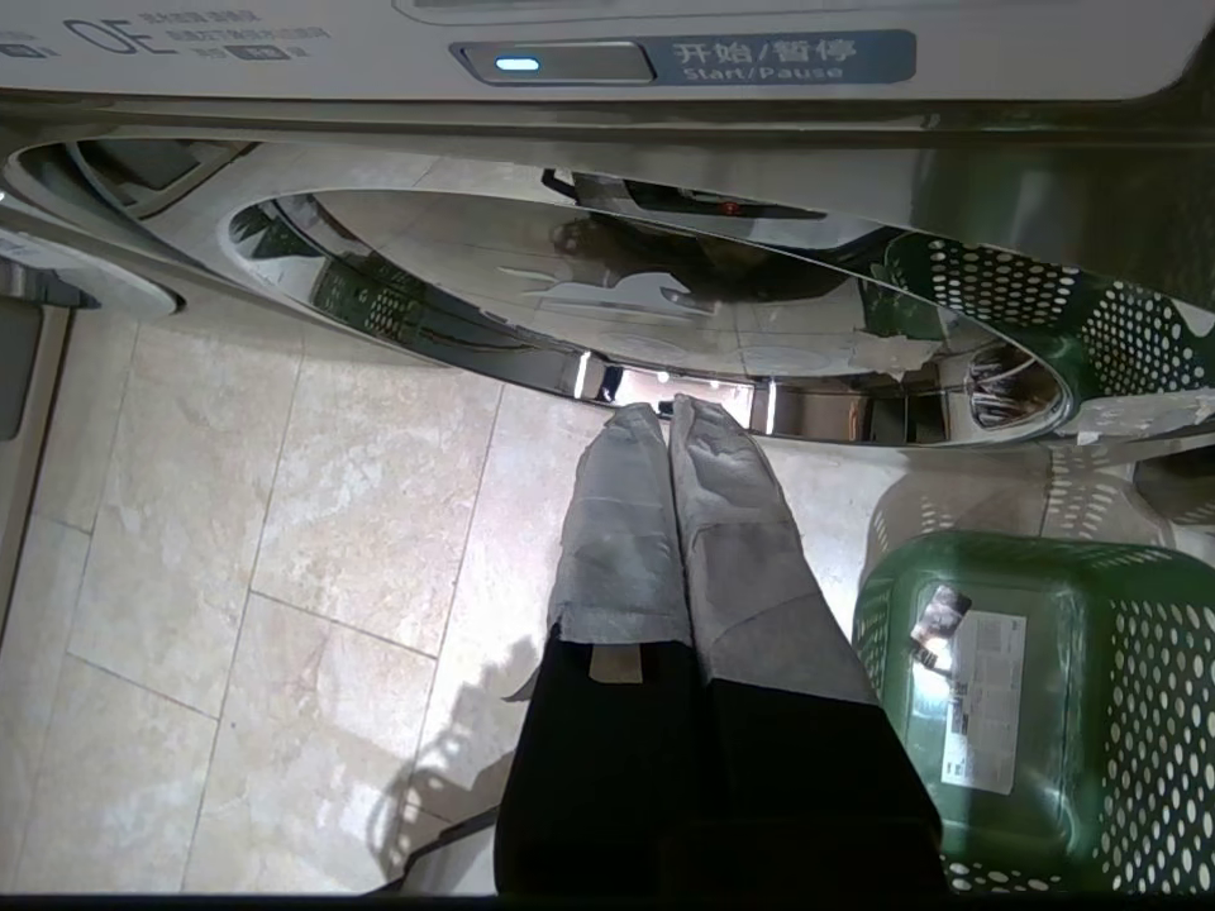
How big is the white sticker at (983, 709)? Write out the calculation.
True size ≈ 19.2 cm
Edges: (976, 787), (992, 612)
Size in the image = √((992 − 976)² + (787 − 612)²) = 176 px
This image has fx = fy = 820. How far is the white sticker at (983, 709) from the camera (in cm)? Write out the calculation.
Depth = focal length × true size / size in the image = 820 × 19.2 / 176 = 89.5 cm
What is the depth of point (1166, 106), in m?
0.100
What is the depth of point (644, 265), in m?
0.341
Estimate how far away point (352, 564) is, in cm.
117.9
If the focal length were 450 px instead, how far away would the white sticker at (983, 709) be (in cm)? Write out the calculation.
Depth = focal length × true size / size in the image = 450 × 19.2 / 176 = 49.1 cm
